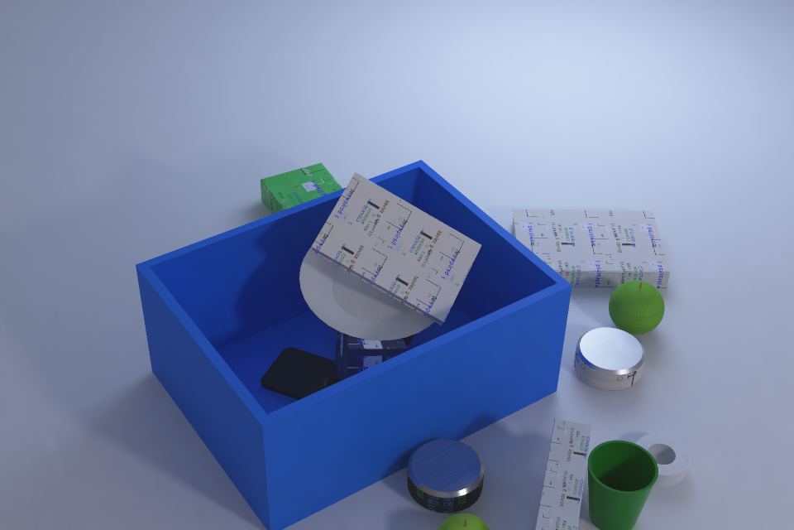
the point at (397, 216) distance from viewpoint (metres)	1.40
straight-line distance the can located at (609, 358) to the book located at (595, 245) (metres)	0.23
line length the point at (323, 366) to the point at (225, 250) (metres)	0.19
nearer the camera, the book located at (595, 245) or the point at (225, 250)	point at (225, 250)
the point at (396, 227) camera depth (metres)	1.39
